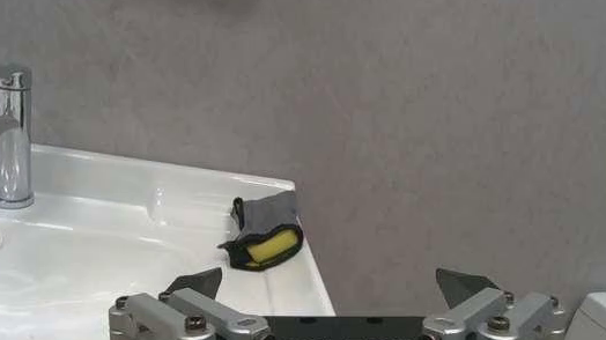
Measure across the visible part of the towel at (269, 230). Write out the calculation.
True size ≈ 8.8 cm
Edge pixels: (233, 237), (300, 226)
Size in the image = √((300 - 233)² + (237 - 226)²) = 68 px
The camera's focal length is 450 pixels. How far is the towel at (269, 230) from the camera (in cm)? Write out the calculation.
Distance = focal length × true size / size in the image = 450 × 8.8 / 68 = 58.2 cm
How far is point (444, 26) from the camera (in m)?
0.739
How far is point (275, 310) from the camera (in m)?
0.515
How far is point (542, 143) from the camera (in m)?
0.843
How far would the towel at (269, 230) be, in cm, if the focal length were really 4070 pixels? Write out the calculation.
Distance = focal length × true size / size in the image = 4070 × 8.8 / 68 = 526.7 cm
